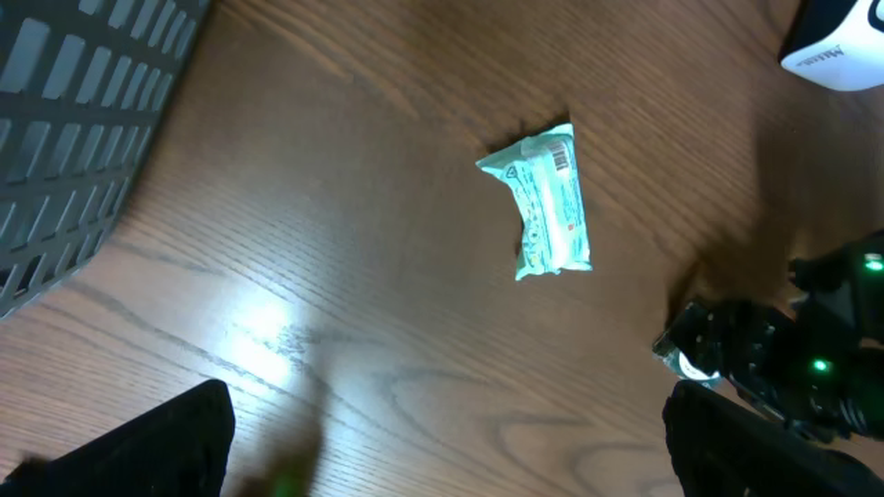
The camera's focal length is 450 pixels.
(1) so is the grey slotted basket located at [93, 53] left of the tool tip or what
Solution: Yes.
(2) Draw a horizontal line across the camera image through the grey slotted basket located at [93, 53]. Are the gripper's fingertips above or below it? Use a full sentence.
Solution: In the camera image, the gripper's fingertips are below the grey slotted basket located at [93, 53].
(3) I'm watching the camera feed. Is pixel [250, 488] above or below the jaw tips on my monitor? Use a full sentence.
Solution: Pixel [250, 488] appears below the jaw tips in the photo.
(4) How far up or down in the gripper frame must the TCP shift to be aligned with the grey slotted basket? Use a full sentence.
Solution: In the wrist view, the vertical jog that puts the tool tip in line with the grey slotted basket is 0.064 m up.
